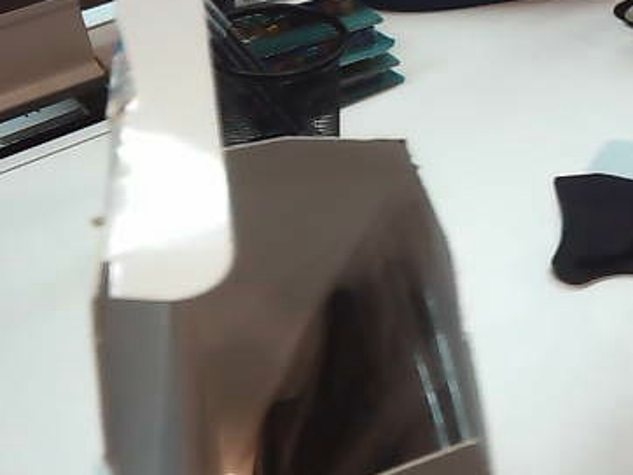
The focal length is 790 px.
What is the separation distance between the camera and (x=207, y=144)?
5.74 inches

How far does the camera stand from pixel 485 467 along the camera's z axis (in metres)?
0.164

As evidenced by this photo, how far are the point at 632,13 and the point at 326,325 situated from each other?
0.511 m

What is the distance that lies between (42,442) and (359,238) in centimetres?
21.0

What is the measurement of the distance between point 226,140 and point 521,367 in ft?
0.788

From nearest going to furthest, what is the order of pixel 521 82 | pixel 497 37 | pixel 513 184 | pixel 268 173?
1. pixel 268 173
2. pixel 513 184
3. pixel 521 82
4. pixel 497 37

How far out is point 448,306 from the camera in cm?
22.5

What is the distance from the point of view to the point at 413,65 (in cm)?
64.8

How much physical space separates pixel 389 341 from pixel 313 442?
0.059 meters

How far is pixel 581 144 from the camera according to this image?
1.838ft

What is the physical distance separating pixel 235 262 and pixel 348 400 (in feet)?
0.205

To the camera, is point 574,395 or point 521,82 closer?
point 574,395

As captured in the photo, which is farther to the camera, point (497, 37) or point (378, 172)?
point (497, 37)

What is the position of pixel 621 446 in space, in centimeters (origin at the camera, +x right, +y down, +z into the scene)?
(14.5, 9.9, 37.6)

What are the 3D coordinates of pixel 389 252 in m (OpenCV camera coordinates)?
(0.024, 0.005, 0.265)

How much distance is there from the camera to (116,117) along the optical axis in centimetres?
15.0

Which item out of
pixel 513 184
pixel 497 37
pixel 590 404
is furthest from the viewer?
pixel 497 37

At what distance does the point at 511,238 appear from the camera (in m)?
0.489

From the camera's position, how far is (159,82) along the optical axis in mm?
155

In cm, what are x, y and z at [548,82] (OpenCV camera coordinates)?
(17.6, -11.7, 62.1)

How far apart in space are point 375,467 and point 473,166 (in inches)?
13.17

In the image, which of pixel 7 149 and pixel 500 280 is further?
pixel 7 149

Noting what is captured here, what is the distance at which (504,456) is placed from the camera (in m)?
0.372
